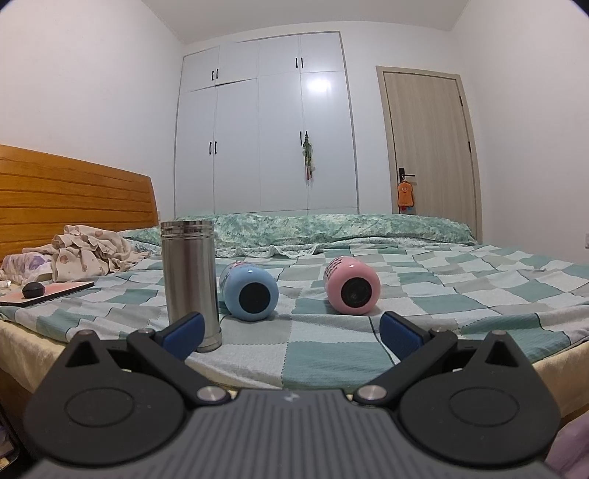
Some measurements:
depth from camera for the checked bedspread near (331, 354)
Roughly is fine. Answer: 0.3 metres
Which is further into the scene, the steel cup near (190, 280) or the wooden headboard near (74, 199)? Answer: the wooden headboard
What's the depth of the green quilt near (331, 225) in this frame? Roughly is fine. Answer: 1.2 metres
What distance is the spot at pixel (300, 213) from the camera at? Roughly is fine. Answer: 2.4 metres
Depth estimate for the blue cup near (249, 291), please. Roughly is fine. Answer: 0.4 metres
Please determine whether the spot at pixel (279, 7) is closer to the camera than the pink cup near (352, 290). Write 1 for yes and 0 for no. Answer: 0
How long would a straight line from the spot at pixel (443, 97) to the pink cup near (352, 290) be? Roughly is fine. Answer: 2.7 metres
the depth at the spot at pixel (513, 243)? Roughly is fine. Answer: 1.8 metres
